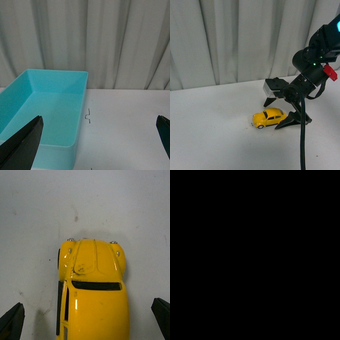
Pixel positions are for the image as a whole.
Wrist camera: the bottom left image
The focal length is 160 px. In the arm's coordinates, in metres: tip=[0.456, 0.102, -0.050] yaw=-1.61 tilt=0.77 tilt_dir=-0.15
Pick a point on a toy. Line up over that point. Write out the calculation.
Toy: at (94, 302)
Spot straight below the gripper: (81, 303)
Offset right in the picture ≈ 0.005 m
Offset up in the picture ≈ 0.001 m
Picture right, in the arm's axes = (cos(yaw), sin(yaw)) = (cos(-1.61), sin(-1.61)) = (-0.039, -0.999)
Picture up, in the arm's axes = (-sin(yaw), cos(yaw)) = (0.999, -0.039)
Move = offset right × picture right + offset up × picture up = 0.005 × (-0.039, -0.999) + 0.001 × (0.999, -0.039) = (0.001, -0.005) m
Target = tip + move = (0.456, 0.102) + (0.001, -0.005) = (0.457, 0.097) m
Distance to move = √(0.001² + (-0.005)²) = 0.005 m
Lined up to begin with (within 0.02 m)? 0.005 < 0.02, so yes
